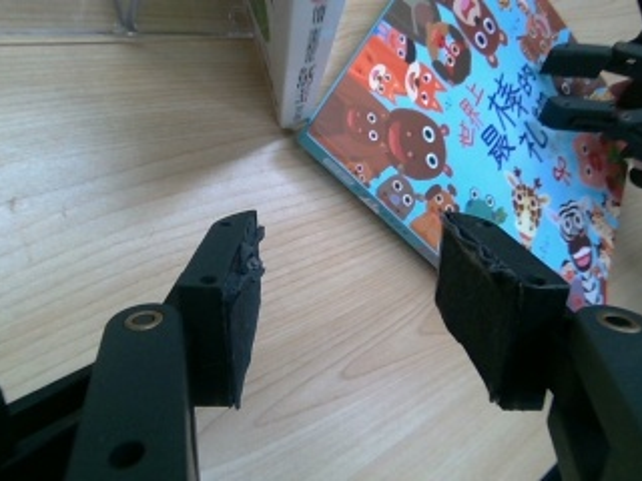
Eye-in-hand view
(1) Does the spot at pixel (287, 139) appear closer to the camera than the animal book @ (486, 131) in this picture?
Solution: yes
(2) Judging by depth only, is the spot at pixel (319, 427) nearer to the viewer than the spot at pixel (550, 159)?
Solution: yes
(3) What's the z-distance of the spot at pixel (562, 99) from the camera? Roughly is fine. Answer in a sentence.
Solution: The image puts the spot at pixel (562, 99) at a depth of 291 millimetres.
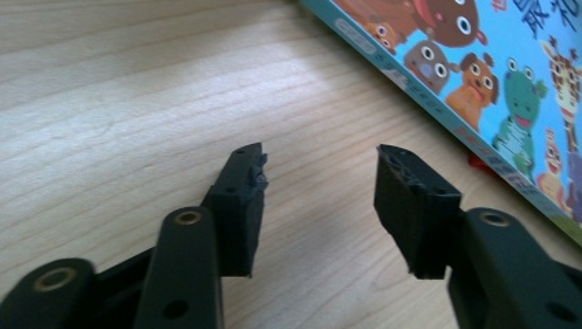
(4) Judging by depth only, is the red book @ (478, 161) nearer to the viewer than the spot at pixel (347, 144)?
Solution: no
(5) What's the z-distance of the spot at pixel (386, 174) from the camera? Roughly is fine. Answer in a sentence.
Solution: The image puts the spot at pixel (386, 174) at a depth of 93 millimetres.
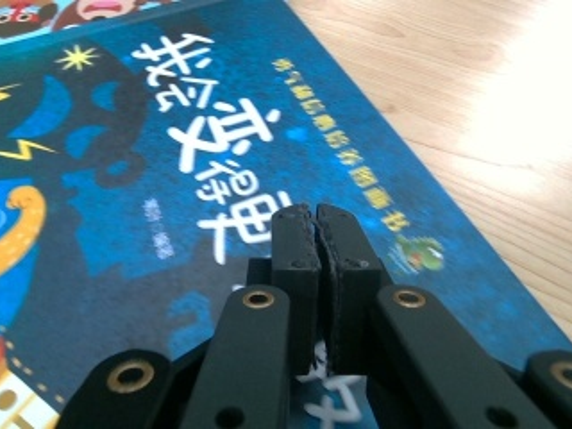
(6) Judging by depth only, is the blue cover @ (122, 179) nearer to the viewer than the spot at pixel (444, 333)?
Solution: no
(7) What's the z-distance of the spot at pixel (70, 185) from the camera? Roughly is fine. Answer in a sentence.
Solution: The image puts the spot at pixel (70, 185) at a depth of 129 millimetres.
